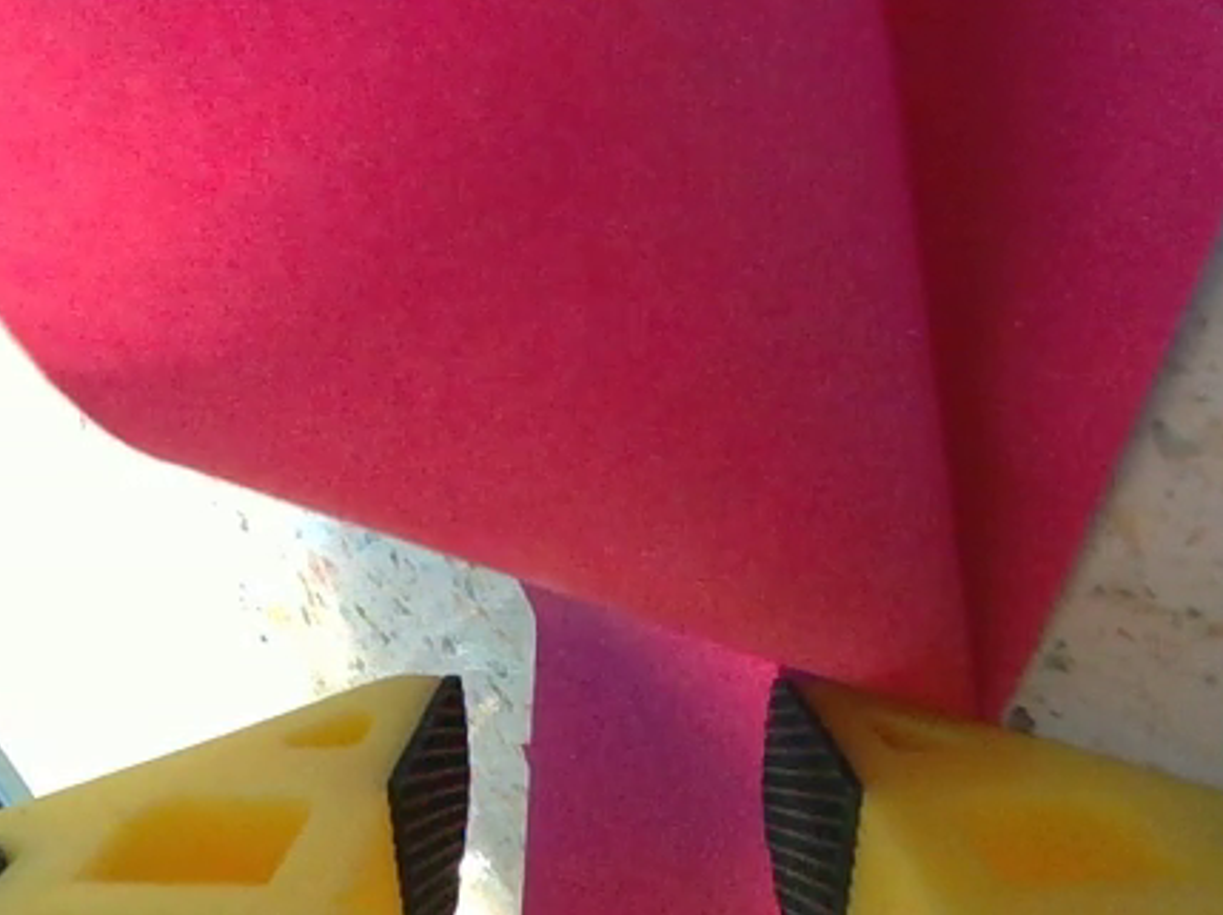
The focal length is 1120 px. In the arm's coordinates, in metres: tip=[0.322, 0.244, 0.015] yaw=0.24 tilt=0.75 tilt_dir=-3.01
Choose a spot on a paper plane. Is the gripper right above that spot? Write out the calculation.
Paper plane: pixel (548, 192)
Spot straight below the gripper: (675, 690)
Gap right in the image: about -0.010 m
Gap up in the image: about 0.045 m
Image right, in the arm's axes = (cos(yaw), sin(yaw)) = (cos(0.24), sin(0.24)) = (0.971, 0.238)
Image up, in the arm's axes = (-sin(yaw), cos(yaw)) = (-0.238, 0.971)
Move = gap right * image right + gap up * image up = -0.010 * (0.971, 0.238) + 0.045 * (-0.238, 0.971) = (-0.020, 0.041) m
Target = tip + move = (0.322, 0.244) + (-0.020, 0.041) = (0.302, 0.285) m
Length of the move = sqrt((-0.020)^2 + 0.041^2) = 0.046 m
Lined up (within 0.02 m)? 0.046 >= 0.02, so no
